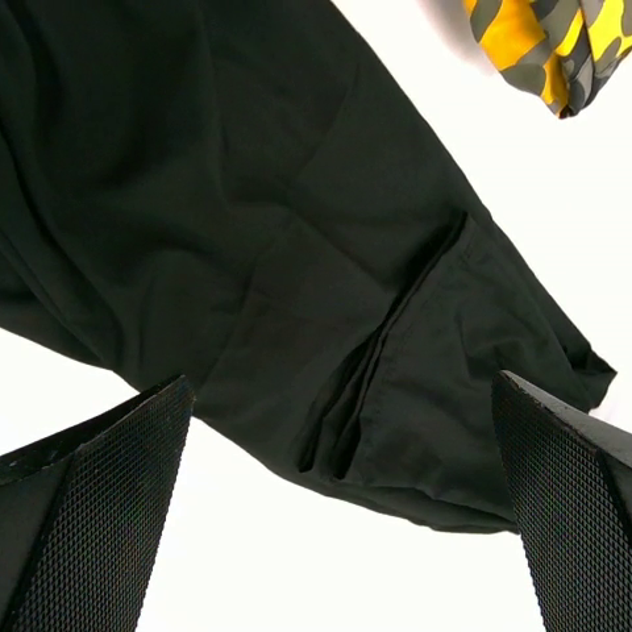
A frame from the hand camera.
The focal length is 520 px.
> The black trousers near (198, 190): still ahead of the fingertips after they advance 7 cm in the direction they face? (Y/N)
Y.
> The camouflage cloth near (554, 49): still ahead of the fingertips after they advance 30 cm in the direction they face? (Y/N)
N.
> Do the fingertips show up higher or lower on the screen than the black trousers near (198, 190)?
Lower.
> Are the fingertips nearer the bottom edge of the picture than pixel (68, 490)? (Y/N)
N.
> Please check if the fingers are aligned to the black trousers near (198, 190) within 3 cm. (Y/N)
N.
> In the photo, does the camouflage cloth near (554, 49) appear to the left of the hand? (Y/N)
N.
